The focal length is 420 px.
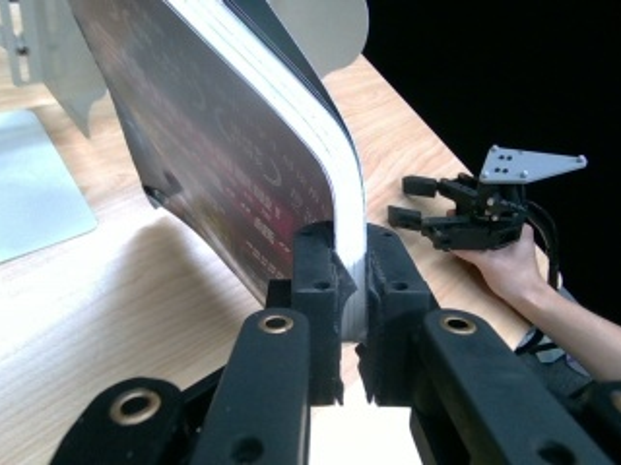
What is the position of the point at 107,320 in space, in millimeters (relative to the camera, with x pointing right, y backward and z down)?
(-152, -309, 66)

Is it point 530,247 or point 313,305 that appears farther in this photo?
point 530,247

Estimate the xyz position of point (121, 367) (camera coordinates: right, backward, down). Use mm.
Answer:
(-136, -298, 97)

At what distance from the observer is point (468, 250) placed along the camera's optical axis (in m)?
0.445

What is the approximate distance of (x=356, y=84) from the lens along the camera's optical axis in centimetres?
60.1

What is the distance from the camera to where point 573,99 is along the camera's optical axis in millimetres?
900

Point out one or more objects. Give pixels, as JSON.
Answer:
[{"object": "magazine", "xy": [241, 163]}]

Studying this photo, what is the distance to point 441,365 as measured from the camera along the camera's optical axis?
6.4 centimetres

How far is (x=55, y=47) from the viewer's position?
1.057ft

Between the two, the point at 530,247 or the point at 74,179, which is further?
the point at 530,247

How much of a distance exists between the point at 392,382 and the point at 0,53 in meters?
0.477

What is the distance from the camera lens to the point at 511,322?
0.480m

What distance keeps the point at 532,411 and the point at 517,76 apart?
3.519 feet

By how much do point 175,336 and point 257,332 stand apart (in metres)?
0.281

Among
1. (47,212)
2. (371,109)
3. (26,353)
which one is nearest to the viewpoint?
(26,353)

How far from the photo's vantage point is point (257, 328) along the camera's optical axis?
69 mm

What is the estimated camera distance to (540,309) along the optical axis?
1.470ft

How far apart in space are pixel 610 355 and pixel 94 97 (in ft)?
1.730
